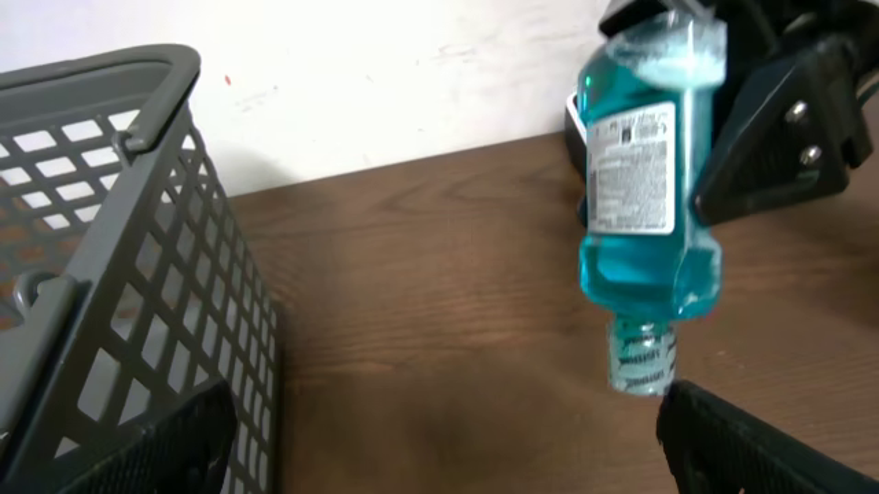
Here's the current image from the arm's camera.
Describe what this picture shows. A black robotic gripper holds an upside-down bottle of blue-green liquid above a brown wood-grain surface, with a gray plastic basket on the left.
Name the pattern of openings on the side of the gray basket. A diamond-shaped lattice
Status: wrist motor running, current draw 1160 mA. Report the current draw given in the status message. The current draw is 1160 mA.
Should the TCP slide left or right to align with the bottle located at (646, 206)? In this image, the bottle located at (646, 206) sits on the gripper's right.
